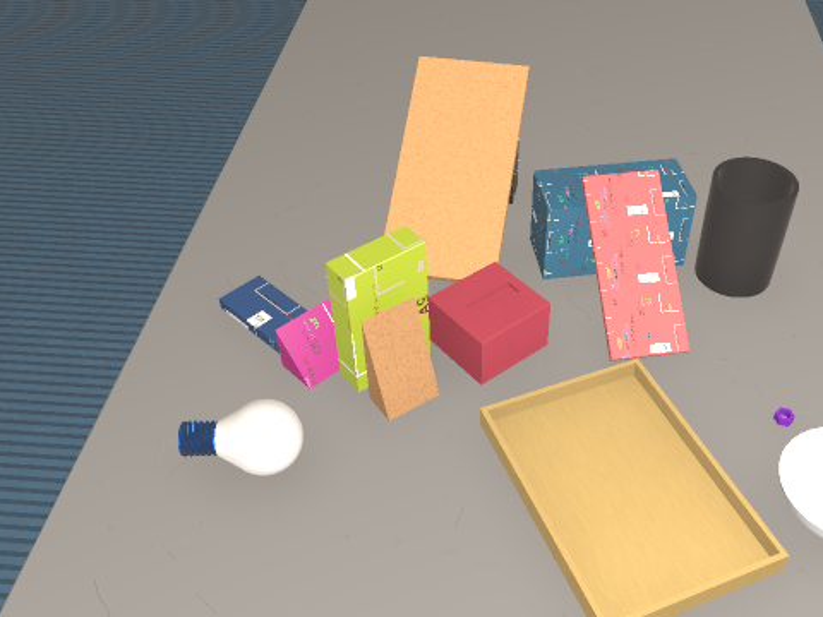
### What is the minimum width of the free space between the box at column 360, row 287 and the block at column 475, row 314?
0.9cm

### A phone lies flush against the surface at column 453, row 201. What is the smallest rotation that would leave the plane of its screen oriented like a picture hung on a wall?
59 degrees

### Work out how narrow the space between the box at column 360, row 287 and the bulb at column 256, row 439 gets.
6.2cm

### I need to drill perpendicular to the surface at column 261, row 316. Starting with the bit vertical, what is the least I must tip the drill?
1 degree

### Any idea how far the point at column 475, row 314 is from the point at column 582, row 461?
14.5cm

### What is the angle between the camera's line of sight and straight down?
47 degrees

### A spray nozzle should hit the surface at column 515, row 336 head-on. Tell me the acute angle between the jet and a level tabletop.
1 degree

